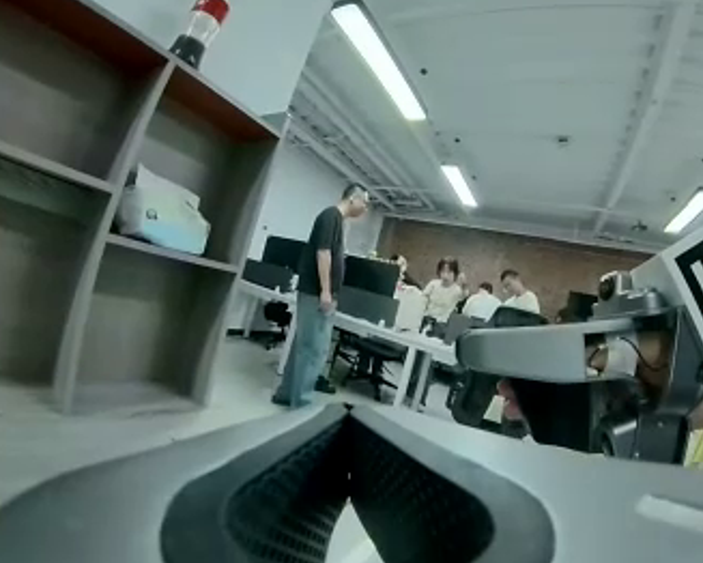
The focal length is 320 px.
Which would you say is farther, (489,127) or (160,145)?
(489,127)

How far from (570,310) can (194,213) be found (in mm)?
4874

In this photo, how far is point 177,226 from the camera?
1.614 feet

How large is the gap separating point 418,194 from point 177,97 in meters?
4.596

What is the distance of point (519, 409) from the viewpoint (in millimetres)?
213

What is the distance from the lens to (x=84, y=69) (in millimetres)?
365

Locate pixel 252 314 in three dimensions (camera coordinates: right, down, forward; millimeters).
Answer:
(-1255, 436, 4047)

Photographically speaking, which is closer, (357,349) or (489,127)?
(489,127)

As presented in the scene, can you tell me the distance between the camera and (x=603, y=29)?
4.459 feet

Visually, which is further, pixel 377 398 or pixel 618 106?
pixel 377 398

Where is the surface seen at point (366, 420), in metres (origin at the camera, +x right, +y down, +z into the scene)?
(0.005, 0.044, 0.099)

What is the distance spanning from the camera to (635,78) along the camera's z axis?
159.9 cm

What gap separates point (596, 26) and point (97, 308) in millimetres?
2707

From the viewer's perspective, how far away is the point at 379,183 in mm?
4814

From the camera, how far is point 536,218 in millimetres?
4351

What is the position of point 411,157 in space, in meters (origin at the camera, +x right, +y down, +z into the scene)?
(0.796, -1.620, 4.029)

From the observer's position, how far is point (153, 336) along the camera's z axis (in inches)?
23.68

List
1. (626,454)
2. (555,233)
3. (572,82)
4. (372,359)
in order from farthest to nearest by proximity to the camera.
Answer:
(555,233), (372,359), (572,82), (626,454)

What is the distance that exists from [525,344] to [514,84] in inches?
112.46

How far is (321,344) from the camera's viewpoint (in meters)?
2.299

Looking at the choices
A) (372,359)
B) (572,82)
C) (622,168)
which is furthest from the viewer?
(372,359)

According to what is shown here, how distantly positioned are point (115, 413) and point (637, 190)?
4.668m

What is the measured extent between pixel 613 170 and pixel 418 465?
13.470ft
